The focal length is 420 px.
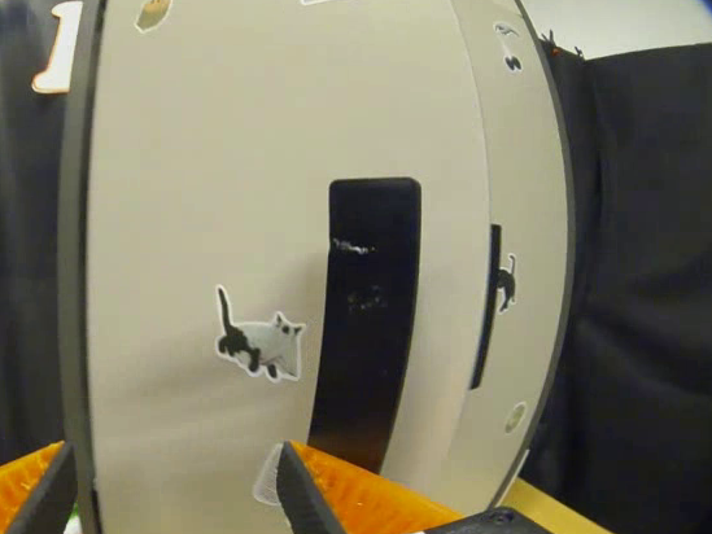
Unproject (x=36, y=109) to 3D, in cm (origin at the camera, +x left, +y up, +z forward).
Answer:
(64.1, 40.6, 63.0)

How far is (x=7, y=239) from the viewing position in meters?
0.626

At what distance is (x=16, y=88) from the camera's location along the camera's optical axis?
598mm

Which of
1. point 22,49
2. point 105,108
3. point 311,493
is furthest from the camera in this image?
point 22,49

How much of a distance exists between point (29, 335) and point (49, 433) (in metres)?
0.289

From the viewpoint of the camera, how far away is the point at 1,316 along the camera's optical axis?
629 mm

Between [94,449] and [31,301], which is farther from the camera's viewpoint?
[31,301]

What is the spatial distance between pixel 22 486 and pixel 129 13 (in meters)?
0.326

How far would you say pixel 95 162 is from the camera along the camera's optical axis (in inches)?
8.97

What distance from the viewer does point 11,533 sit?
0.052m

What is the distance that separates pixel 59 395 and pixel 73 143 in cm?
79.2

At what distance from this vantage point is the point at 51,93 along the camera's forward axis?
2.101ft

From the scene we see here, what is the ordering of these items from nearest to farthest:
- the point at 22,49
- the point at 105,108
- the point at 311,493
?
the point at 311,493 → the point at 105,108 → the point at 22,49

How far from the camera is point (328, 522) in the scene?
0.092 m

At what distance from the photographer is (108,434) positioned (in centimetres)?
23.8

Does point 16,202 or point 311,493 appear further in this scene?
point 16,202

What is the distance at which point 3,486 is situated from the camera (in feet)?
0.229

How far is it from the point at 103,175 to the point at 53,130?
26.67 inches

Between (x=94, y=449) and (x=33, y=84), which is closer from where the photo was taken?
(x=94, y=449)

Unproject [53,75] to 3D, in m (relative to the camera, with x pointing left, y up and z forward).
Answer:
(0.596, 0.492, 0.624)

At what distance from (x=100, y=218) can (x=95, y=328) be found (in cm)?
8.7

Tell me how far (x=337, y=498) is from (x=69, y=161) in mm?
276

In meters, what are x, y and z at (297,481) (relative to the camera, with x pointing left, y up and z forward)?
(0.012, -0.080, 0.120)
